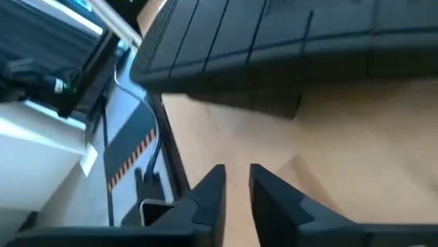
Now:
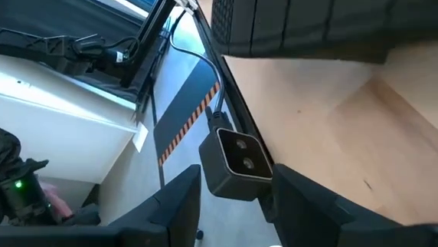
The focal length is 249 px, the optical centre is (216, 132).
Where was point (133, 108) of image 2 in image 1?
[82, 128]
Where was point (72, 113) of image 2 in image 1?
[8, 132]
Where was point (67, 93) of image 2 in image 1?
[3, 109]
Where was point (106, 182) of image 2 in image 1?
[46, 209]
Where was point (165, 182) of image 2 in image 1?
[114, 210]
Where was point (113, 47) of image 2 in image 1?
[52, 75]
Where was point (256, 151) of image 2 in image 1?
hidden
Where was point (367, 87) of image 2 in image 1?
[290, 163]
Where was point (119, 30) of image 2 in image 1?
[71, 46]
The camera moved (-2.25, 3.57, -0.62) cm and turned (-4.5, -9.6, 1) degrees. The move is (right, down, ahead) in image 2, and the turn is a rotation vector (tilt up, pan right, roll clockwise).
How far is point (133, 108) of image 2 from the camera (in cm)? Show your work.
Same point in image 1: (82, 128)
Lens distortion: small
Corrected for the turn = (82, 128) rotated by (4.5, 9.6, -1) degrees = (131, 111)
Shift in y = 111 - 108 = 3 px, too small to triangulate
Estimated depth ≈ 315.7 cm
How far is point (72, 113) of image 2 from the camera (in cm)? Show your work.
Same point in image 1: (8, 132)
Lens distortion: small
Corrected for the turn = (8, 132) rotated by (4.5, 9.6, -1) degrees = (70, 116)
Shift in y = 116 - 113 = 3 px, too small to triangulate
Estimated depth ≈ 256.1 cm
